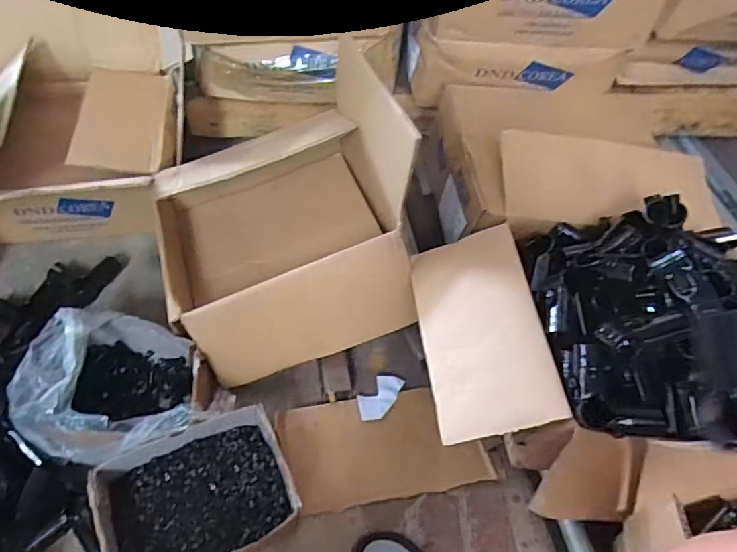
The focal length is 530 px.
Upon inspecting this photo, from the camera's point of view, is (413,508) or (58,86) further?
(58,86)

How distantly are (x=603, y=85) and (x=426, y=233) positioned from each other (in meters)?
0.388

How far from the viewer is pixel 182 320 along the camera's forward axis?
0.668 m

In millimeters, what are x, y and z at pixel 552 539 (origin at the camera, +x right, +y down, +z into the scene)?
(233, 336, 698)

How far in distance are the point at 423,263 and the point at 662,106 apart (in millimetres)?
642

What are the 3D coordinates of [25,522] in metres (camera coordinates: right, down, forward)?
(-0.391, 0.281, 0.572)

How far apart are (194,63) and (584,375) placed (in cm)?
77.0

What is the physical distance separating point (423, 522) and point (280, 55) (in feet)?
2.315

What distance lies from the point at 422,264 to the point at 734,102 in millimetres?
745

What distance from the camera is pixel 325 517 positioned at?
2.163 feet

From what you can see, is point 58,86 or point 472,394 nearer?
point 472,394

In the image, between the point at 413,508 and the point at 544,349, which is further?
the point at 413,508

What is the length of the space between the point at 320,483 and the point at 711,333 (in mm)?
468

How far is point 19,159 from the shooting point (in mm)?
834

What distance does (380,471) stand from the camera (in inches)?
27.96

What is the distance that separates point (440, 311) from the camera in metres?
0.674

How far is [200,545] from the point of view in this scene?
0.595 metres

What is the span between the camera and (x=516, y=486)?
0.732 m

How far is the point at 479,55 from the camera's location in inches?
33.38

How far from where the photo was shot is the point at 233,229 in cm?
88.0

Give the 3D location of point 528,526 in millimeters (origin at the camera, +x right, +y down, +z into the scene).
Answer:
(205, 325, 707)

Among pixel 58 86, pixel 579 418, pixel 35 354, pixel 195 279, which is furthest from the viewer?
pixel 58 86

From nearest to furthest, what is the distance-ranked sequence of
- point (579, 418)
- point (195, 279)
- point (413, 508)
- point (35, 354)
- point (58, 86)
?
point (579, 418) → point (35, 354) → point (413, 508) → point (195, 279) → point (58, 86)
